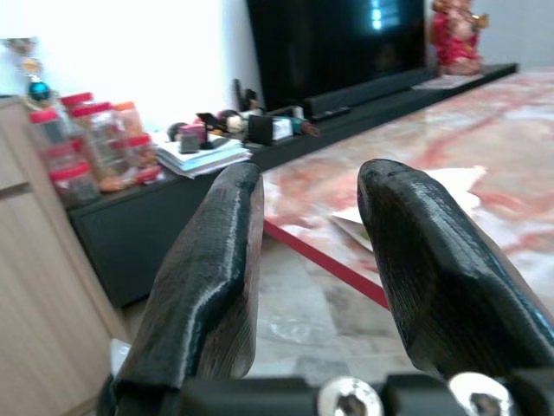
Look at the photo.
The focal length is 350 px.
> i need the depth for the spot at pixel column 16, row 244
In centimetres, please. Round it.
77 centimetres
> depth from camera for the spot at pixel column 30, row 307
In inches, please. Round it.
32 inches
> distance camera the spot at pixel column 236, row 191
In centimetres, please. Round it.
7 centimetres
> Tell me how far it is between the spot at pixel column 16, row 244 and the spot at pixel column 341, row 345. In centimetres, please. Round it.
87 centimetres
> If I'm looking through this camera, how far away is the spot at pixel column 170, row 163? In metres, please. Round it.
1.10 metres
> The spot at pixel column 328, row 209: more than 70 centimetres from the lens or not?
no
